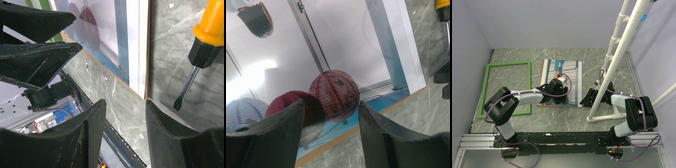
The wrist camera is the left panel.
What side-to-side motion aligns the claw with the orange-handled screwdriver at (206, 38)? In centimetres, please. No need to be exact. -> 4 cm to the right
